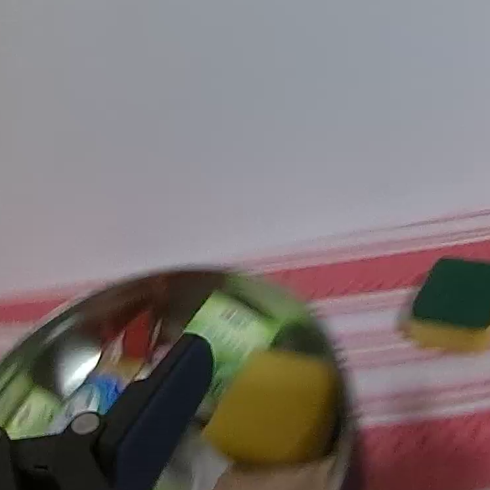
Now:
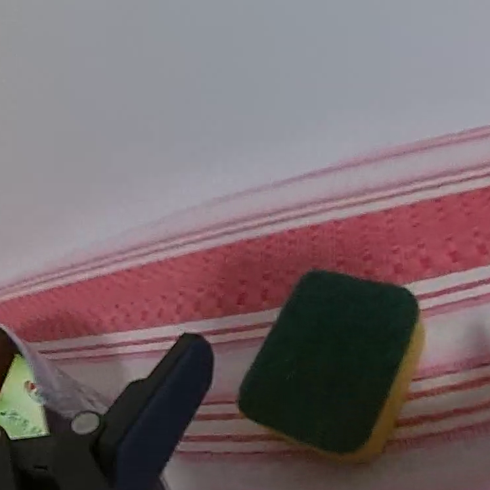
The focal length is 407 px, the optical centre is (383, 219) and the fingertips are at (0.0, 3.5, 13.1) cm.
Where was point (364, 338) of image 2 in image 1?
[476, 292]
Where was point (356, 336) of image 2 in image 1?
[472, 286]
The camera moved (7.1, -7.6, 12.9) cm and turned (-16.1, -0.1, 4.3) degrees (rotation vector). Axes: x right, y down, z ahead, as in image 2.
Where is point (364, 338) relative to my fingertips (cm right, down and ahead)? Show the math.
In image 1: (476, 292)
Lens distortion: small
With the camera's turn undone = (476, 292) rotated by (16.1, 0.1, -4.3) degrees = (477, 170)
Parallax in y = 170 - 338 = -168 px
Pixels from centre = 170 - 219 = -49 px
Depth = (focal length × move down - pixels from centre × move ahead) / parallax = (407 × (-7.6) - (-49) × 12.9) / (-168) = (-3093.2 - (-632.1)) / (-168) = -2461.1 / (-168) = 14.6 cm
Right of the camera = (x - centre x) × depth / focal length = (364 - 383) × 14.6 / 407 = -0.7 cm
Down from the camera = (y - centre y) × depth / focal length = (338 - 219) × 14.6 / 407 = 4.3 cm
Offset = (right, down, depth) - fingertips = (-0.7, 4.3, 14.6) - (0.0, 3.5, 13.1) = (-0.7, 0.8, 1.5) cm
Between the fingers? maybe
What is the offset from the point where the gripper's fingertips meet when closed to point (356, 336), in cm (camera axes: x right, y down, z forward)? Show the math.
In image 1: (472, 286)
Lens distortion: small
With the camera's turn undone = (472, 286) rotated by (16.1, 0.1, -4.3) degrees = (473, 164)
Parallax in y = 164 - 336 = -172 px
Pixels from centre = 164 - 219 = -55 px
Depth = (focal length × move down - pixels from centre × move ahead) / parallax = (407 × (-7.6) - (-55) × 12.9) / (-172) = (-3093.2 - (-709.5)) / (-172) = -2383.7 / (-172) = 13.9 cm
Right of the camera ≈ -1.0 cm
Down from the camera ≈ 4.1 cm
Offset = (right, down, depth) - fingertips = (-1.0, 4.1, 13.9) - (0.0, 3.5, 13.1) = (-1.0, 0.6, 0.8) cm
Between the fingers? maybe
